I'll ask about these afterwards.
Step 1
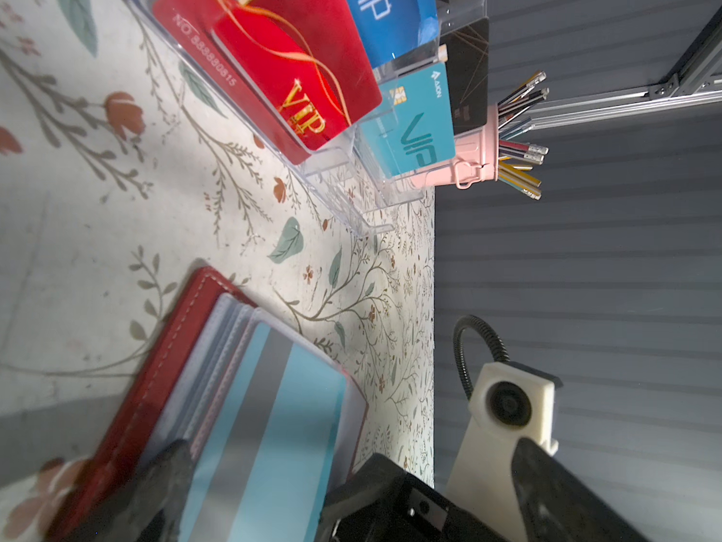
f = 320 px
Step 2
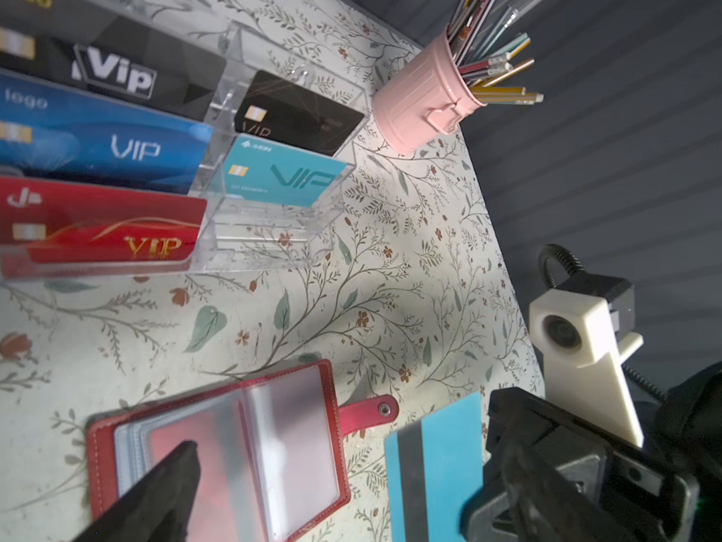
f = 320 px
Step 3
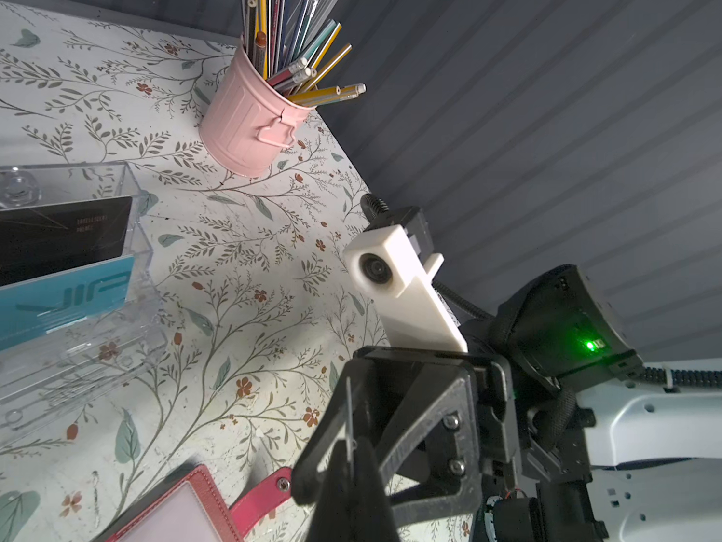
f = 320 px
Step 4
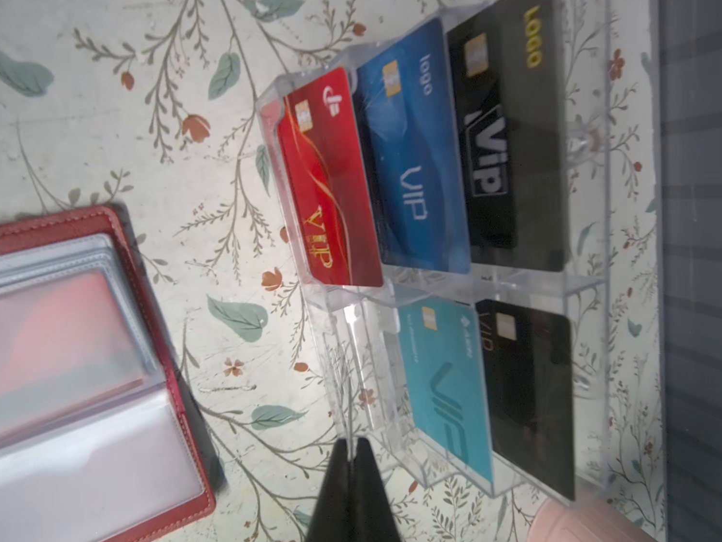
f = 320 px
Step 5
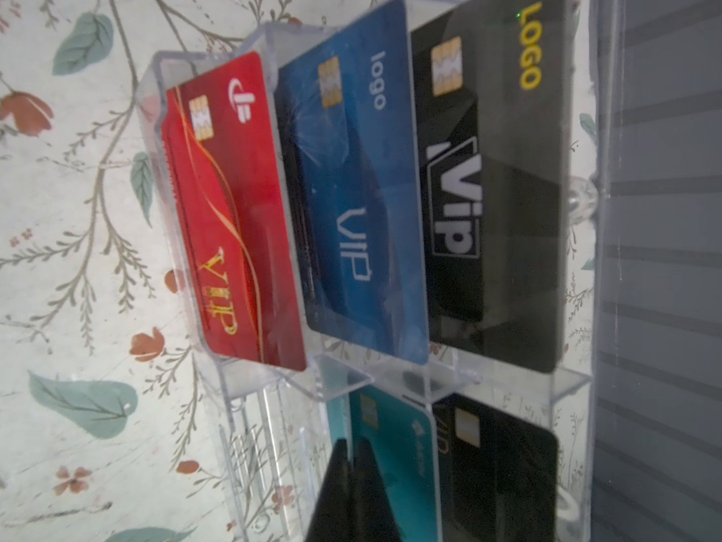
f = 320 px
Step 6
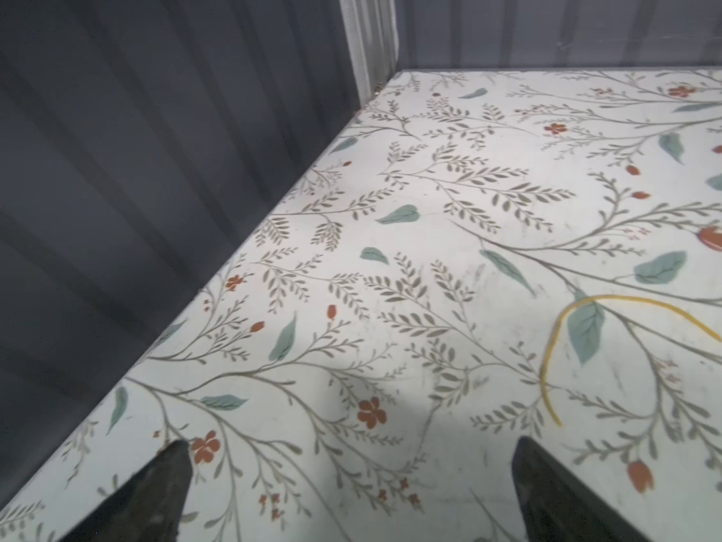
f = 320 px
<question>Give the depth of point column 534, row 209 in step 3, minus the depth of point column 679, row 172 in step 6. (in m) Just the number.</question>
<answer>0.352</answer>
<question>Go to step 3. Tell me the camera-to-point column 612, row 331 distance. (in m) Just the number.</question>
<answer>0.196</answer>
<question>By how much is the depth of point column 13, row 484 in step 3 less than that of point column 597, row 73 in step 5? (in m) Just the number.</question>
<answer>0.095</answer>
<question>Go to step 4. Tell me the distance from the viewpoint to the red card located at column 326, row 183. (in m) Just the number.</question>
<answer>0.148</answer>
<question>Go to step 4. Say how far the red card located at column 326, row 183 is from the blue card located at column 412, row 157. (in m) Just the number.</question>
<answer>0.039</answer>
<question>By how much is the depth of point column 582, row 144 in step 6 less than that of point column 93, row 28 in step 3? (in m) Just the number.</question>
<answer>0.090</answer>
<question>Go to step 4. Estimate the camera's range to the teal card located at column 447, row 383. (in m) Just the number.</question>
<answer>0.161</answer>
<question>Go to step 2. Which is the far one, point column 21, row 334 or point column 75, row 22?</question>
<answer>point column 21, row 334</answer>
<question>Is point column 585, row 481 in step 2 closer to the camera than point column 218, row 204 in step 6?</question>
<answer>yes</answer>
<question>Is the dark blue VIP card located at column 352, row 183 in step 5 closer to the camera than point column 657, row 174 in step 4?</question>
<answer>yes</answer>
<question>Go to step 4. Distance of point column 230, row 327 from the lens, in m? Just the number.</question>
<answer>0.172</answer>
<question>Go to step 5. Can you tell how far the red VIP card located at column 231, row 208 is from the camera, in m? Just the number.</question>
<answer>0.100</answer>
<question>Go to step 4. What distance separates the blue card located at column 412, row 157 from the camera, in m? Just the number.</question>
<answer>0.135</answer>
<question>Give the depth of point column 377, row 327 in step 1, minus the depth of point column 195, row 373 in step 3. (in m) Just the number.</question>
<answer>0.055</answer>
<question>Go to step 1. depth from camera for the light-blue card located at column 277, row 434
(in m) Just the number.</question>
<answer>0.118</answer>
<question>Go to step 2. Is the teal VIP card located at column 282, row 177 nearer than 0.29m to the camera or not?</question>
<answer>yes</answer>
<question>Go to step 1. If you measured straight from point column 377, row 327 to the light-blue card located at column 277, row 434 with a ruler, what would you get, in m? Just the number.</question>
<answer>0.206</answer>
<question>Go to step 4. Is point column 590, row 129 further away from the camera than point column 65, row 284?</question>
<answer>yes</answer>
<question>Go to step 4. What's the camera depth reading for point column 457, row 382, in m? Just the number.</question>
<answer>0.155</answer>
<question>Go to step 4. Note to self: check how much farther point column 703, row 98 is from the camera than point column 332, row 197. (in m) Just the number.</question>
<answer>0.137</answer>
